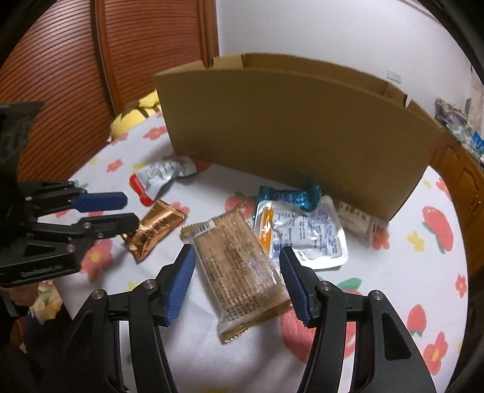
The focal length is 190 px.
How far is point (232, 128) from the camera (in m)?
0.180
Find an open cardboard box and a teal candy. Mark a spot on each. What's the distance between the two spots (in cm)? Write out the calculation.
Open cardboard box: at (290, 135), depth ≈ 15.5 cm
Teal candy: at (290, 196), depth ≈ 17.3 cm
Difference across the image ≈ 5.4 cm
Depth difference = 17.3 − 15.5 = 1.8 cm
Distance = √(difference across the image² + depth difference²) = √(5.4² + 1.8²) = 5.7 cm
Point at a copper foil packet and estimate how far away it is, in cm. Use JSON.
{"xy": [154, 228], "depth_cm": 16.0}
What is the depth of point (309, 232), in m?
0.145
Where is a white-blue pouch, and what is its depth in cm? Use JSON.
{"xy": [306, 236], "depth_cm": 14.5}
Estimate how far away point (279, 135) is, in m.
0.160
